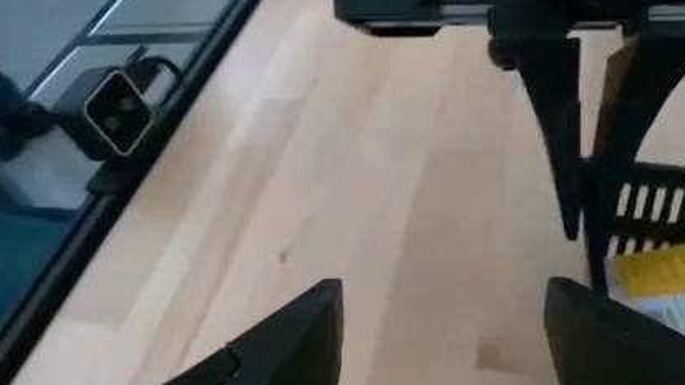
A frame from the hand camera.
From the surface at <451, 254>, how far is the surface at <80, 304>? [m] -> about 0.208 metres
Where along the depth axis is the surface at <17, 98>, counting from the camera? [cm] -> about 188.5 centimetres
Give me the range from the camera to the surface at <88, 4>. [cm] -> about 249.2 centimetres
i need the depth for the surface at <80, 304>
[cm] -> about 31.5 centimetres
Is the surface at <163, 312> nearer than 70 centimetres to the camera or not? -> yes
